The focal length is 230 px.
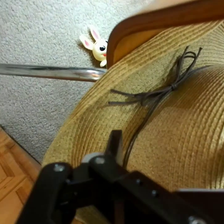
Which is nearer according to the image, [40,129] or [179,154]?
[179,154]

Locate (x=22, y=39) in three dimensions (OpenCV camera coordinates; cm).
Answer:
(-19.3, -15.8, 52.6)

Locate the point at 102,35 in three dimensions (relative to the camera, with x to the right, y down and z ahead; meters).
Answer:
(-0.023, -0.205, 0.622)

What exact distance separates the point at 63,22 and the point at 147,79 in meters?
0.404

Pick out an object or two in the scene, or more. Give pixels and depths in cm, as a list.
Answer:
- metal rod (32,70): 29.5 cm
- tan straw hat (203,112): 17.3 cm

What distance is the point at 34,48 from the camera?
0.542 meters

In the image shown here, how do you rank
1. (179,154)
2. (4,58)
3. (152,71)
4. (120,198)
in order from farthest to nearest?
(4,58) > (152,71) > (179,154) > (120,198)

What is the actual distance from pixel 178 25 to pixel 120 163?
0.292 feet

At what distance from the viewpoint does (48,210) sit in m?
0.085

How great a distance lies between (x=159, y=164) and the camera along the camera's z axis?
18.4 cm

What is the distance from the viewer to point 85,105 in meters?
0.203

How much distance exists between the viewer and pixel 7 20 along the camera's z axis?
506 millimetres

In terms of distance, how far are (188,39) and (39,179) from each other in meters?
0.177

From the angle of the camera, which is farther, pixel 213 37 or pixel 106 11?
pixel 106 11

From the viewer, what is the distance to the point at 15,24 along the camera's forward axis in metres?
0.514

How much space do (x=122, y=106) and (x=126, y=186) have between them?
143 mm

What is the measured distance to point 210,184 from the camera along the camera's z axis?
6.27 inches

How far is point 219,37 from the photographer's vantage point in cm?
27.8
